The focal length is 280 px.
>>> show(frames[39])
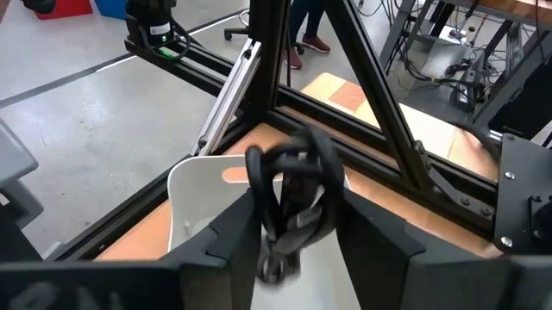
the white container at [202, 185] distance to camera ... 22.8 centimetres.
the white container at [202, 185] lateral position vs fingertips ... Left 7.0 centimetres.
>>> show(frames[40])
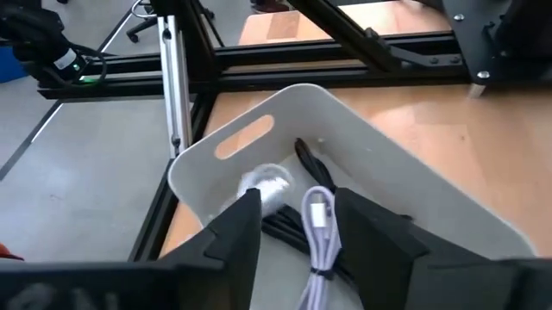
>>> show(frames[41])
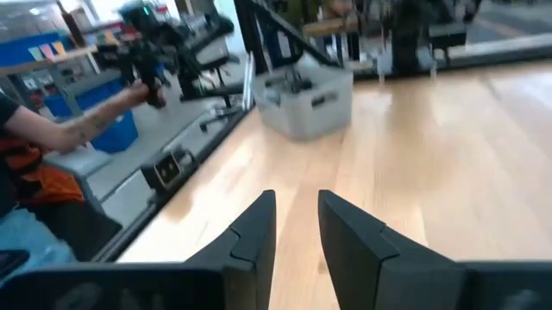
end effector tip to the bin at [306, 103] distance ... 35.6 centimetres.
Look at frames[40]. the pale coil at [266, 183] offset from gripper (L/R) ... Left 1.8 centimetres.
